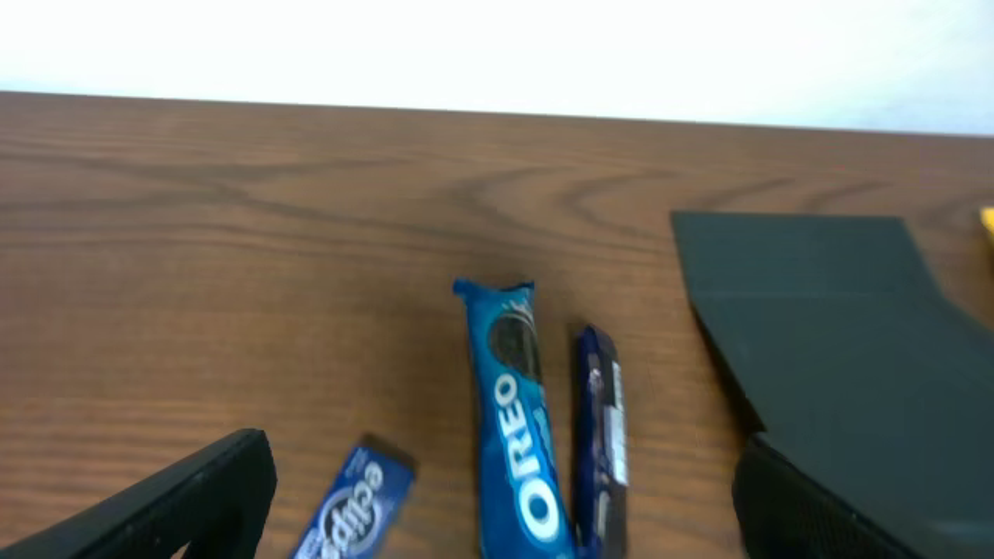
How far does the arm still need to advance before the fingertips are even with the small blue Eclipse gum packet at (353, 519)? [inches] Format: JSON

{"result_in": 4.3}

To get the blue Oreo packet at (525, 533) straight ahead of the gripper, up or down in its camera view? Format: JSON

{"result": "down"}

State whether the small blue Eclipse gum packet at (353, 519) appears left or right of the gripper. Format: JSON

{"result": "left"}

how much further does the gripper need to advance to be level with the blue Oreo packet at (525, 533)
[inches] Format: JSON

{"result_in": 3.9}

